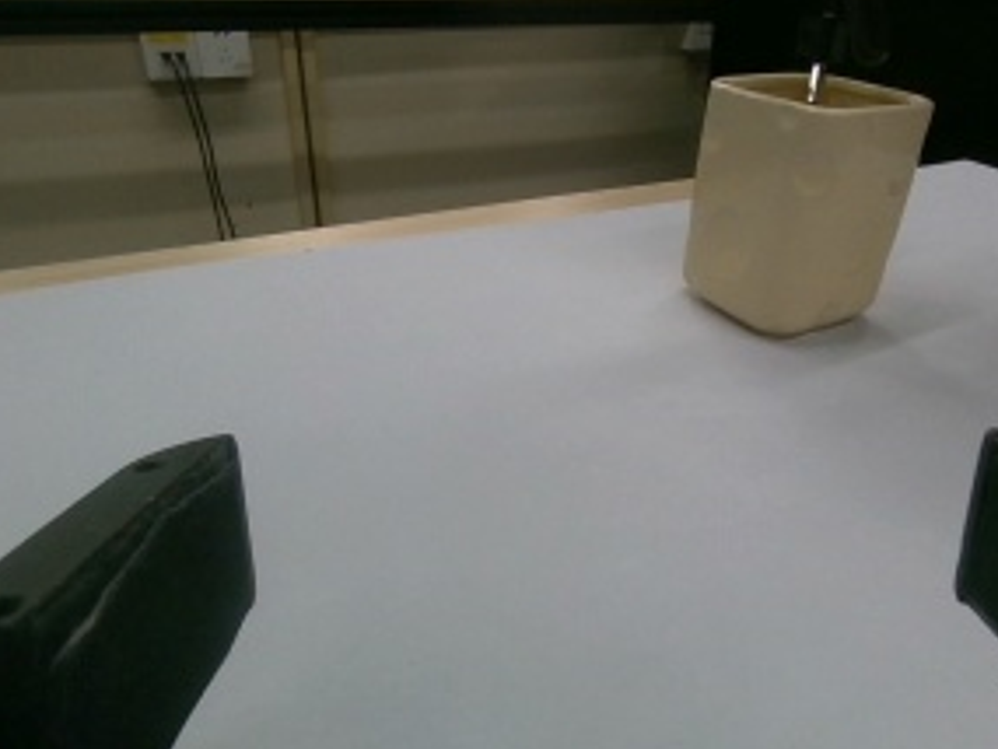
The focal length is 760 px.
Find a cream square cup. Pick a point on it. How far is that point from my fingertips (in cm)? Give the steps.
Where the fingertips would meet: pixel (598, 457), depth ~ 11.2 cm
Cream square cup: pixel (803, 176), depth ~ 32.2 cm
Ahead = object depth - fingertip depth = 32.2 - 11.2 = 21.0 cm
Right of the fingertips ~ 10.8 cm
Down from the fingertips ~ -10.7 cm
Total distance = sqrt(ahead**2 + right**2 + down**2) = sqrt(21.0**2 + 10.8**2 + (-10.7)**2) = 25.9 cm
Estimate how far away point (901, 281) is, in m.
0.44
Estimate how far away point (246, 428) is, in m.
0.29
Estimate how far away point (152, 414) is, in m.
0.29
